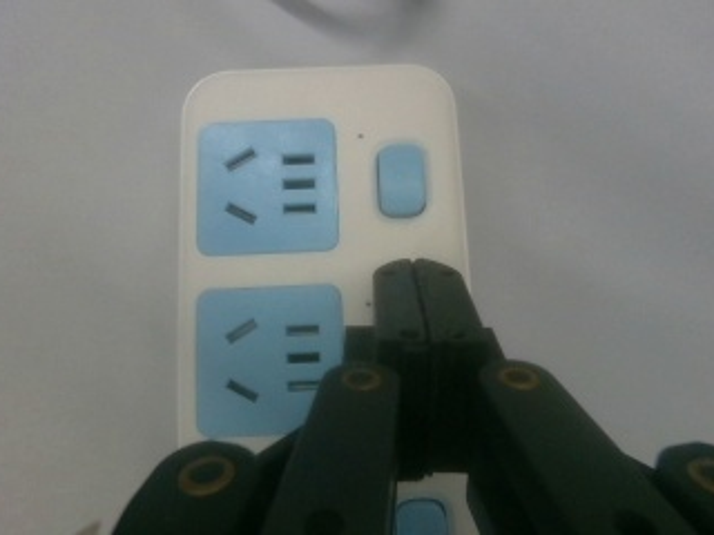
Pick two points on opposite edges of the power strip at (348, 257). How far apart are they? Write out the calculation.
Real size ≈ 6.8 cm
Edges: (181, 257), (465, 257)
Size in pixels = 465 - 181 = 284 px
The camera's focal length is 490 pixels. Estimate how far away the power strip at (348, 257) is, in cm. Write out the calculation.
Distance from the camera = focal length * real size / size in pixels = 490 * 6.8 / 284 = 11.7 cm
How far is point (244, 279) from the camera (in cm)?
11.5
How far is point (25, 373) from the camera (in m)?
0.140
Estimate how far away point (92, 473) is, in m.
0.136
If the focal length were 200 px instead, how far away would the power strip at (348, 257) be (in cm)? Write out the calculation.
Distance from the camera = focal length * real size / size in pixels = 200 * 6.8 / 284 = 4.8 cm
